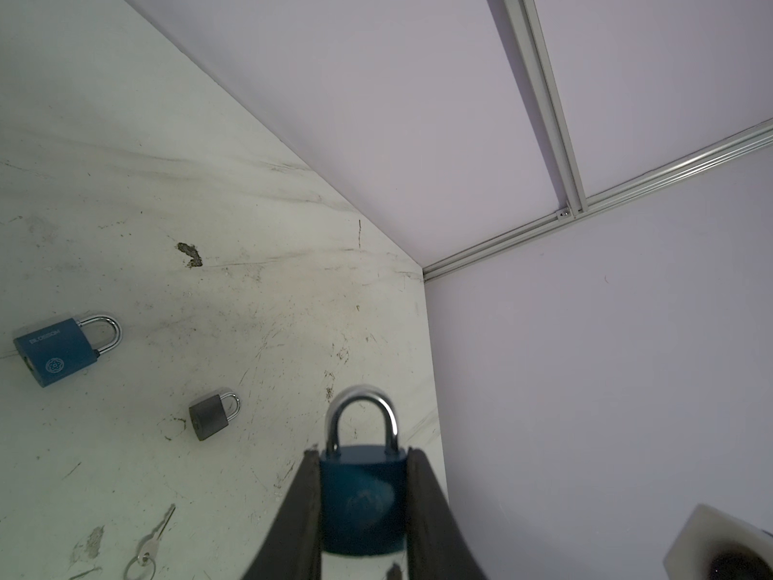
Is the padlock seen at (363, 472)'s width bigger than 4cm? Return a boolean. -> false
camera to the key seen at (150, 546) distance pls -> 26.3cm
